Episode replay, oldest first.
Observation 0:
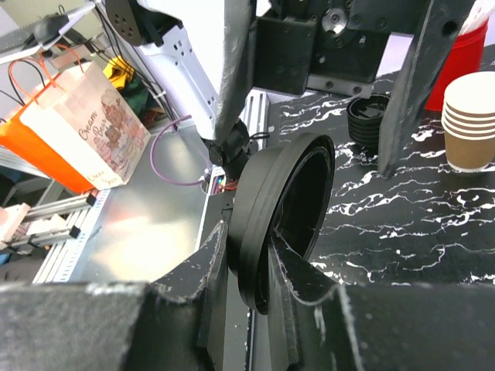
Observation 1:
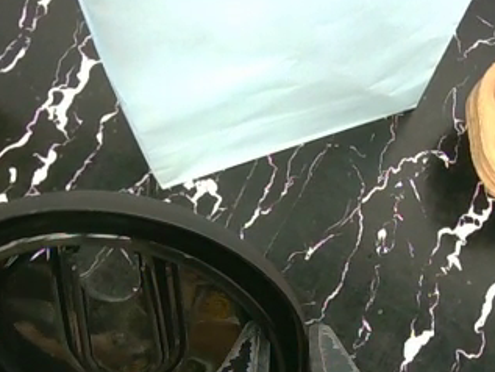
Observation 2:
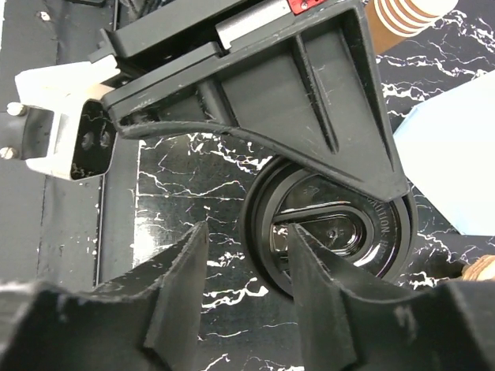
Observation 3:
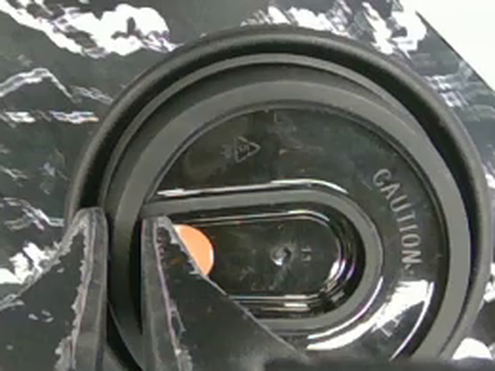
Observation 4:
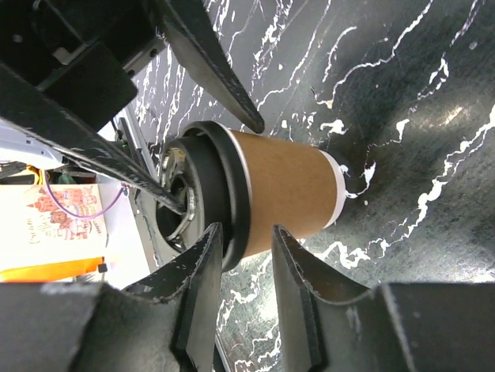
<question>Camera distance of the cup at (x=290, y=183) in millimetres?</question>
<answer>174</answer>
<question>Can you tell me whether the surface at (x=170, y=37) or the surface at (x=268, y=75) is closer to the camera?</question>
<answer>surface at (x=170, y=37)</answer>
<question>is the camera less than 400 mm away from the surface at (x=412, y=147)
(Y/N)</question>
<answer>Y</answer>
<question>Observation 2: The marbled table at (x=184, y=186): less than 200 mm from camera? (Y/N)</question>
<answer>N</answer>
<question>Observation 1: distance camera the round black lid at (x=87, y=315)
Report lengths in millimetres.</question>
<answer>142</answer>
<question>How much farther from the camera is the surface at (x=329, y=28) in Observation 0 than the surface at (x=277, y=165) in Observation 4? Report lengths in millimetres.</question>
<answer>30</answer>
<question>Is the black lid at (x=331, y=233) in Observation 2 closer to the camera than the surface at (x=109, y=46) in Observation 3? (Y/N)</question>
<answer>Y</answer>
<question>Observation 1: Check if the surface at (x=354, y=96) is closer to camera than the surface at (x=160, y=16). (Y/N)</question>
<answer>N</answer>
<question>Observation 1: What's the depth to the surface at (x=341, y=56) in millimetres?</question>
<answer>360</answer>
